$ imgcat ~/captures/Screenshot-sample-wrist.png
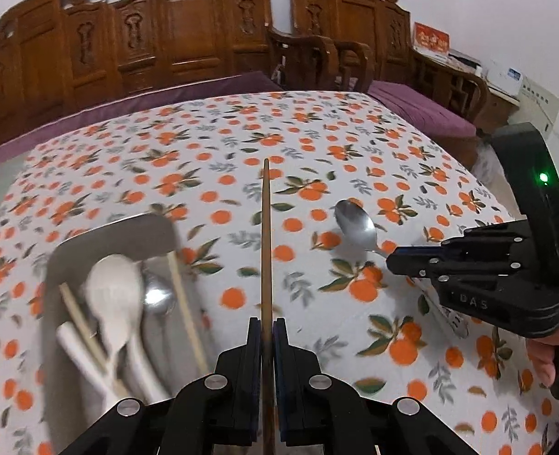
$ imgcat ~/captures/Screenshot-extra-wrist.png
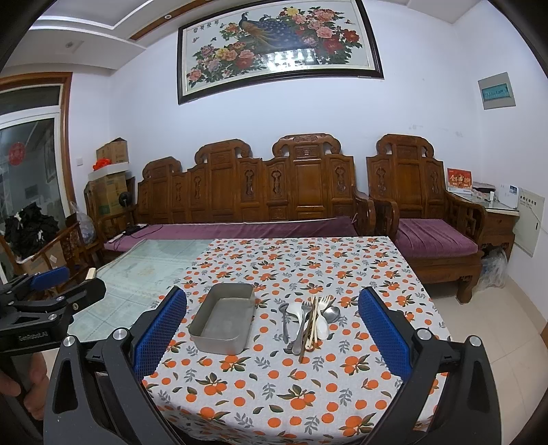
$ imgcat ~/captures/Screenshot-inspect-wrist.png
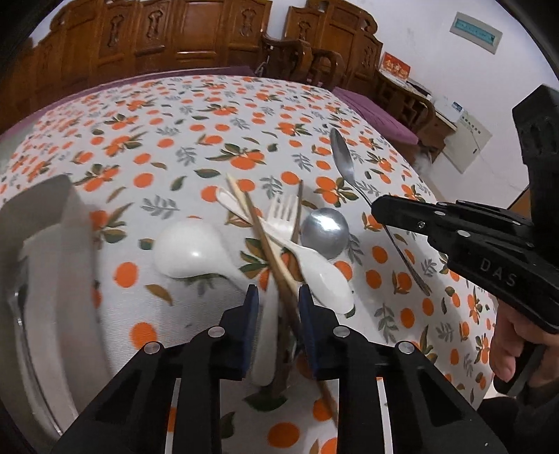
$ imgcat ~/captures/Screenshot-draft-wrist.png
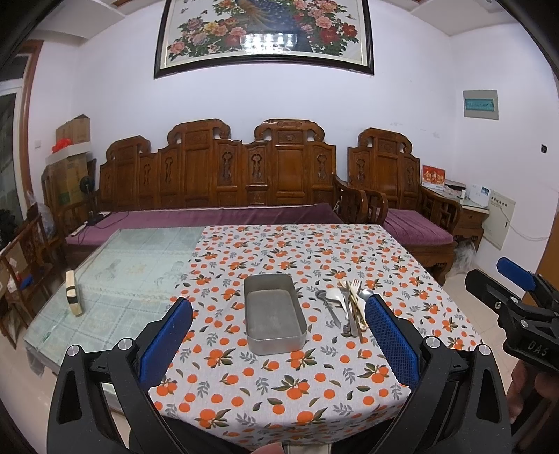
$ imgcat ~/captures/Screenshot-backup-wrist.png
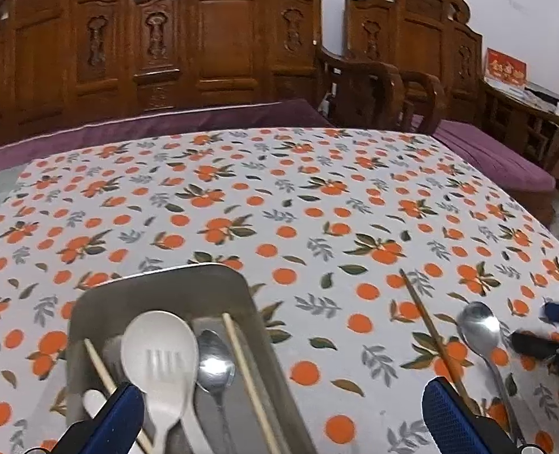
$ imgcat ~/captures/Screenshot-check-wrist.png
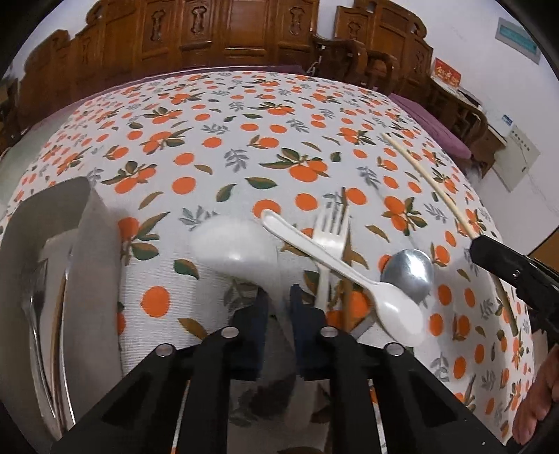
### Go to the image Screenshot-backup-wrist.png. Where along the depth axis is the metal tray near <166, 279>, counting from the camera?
Its depth is about 23.5 centimetres.

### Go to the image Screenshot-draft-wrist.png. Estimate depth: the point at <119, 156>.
Around 141.6 centimetres.

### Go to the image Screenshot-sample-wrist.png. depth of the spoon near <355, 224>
The camera is 23.5 centimetres from the spoon near <355, 224>.

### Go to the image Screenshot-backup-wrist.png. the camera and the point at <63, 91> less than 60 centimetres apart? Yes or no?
no

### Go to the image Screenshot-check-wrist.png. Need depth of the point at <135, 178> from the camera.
Depth: 17.0 centimetres.

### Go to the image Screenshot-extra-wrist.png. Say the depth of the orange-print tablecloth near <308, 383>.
I'd say 31.2 centimetres.

